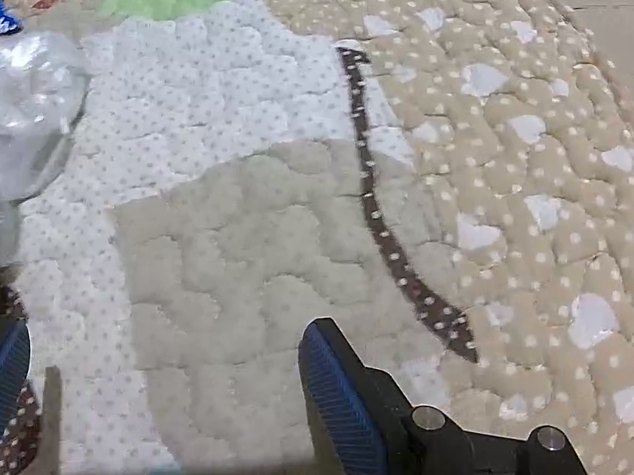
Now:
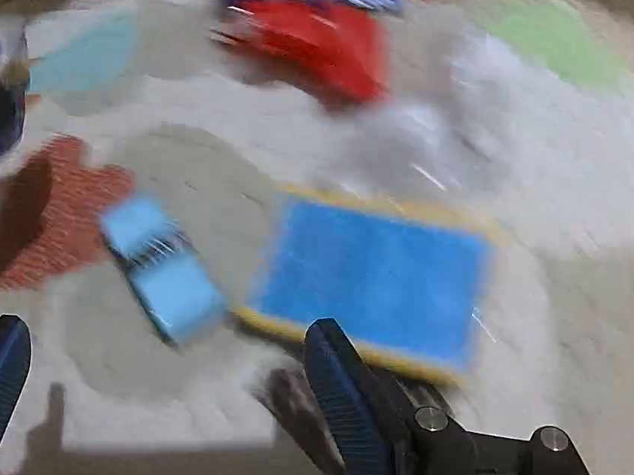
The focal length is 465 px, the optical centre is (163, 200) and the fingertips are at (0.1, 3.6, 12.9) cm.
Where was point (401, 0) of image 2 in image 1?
[22, 17]
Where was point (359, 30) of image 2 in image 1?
out of view
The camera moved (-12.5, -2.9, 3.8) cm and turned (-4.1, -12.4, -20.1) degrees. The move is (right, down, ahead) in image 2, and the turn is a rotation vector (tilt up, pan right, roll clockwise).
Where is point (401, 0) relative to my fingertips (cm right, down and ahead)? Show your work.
In image 1: (22, 17)
Lens distortion: too large to triangulate
Estimated depth ≈ 23.7 cm
Right of the camera ≈ 14.5 cm
Down from the camera ≈ -12.2 cm
From the fingertips = (right, down, depth) - fingertips = (14.5, -12.2, 23.7) - (0.1, 3.6, 12.9) = (14.4, -15.8, 10.8) cm
Is that point where the fingertips would close? no
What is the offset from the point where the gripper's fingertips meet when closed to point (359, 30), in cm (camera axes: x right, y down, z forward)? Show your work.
In image 1: out of view, so can't triangulate
Estimated depth ≈ 19.8 cm
Right of the camera ≈ 9.4 cm
Down from the camera ≈ -8.2 cm
From the fingertips = (right, down, depth) - fingertips = (9.4, -8.2, 19.8) - (0.1, 3.6, 12.9) = (9.3, -11.8, 6.9) cm
Is that point where the fingertips would close? no
